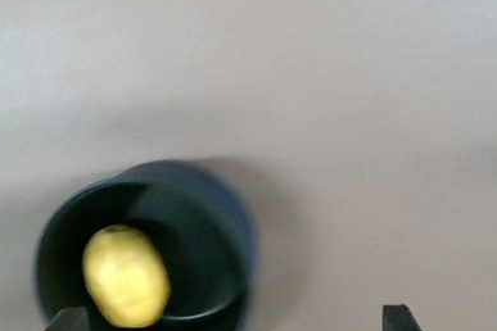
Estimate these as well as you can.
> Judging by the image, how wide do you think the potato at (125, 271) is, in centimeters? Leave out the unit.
6.4
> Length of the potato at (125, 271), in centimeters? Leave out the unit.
9.0
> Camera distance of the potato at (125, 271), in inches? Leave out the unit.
16.0
